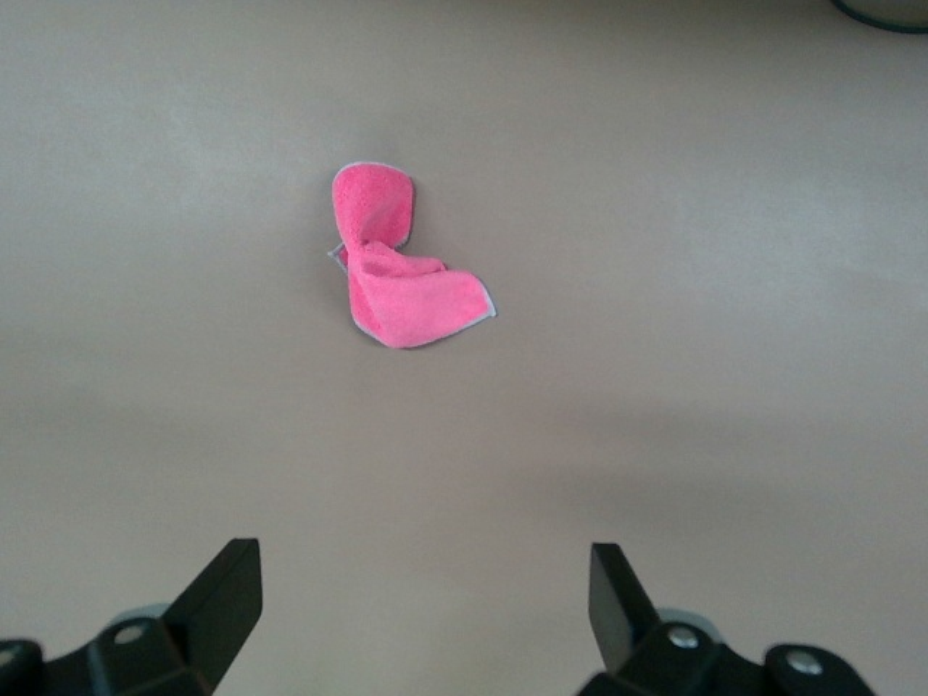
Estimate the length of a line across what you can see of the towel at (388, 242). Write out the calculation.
Actual size ≈ 17.6 cm
Endpoints: (349, 164), (437, 339)
Apparent size = √((437 − 349)² + (339 − 164)²) = 196 px
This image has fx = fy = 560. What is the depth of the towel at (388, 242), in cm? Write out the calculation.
Distance = focal length × actual size / apparent size = 560 × 17.6 / 196 = 50.3 cm
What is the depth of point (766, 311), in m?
0.564
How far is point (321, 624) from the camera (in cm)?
60.5
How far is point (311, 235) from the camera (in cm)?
54.1
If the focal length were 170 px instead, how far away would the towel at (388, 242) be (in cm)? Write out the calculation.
Distance = focal length × actual size / apparent size = 170 × 17.6 / 196 = 15.3 cm
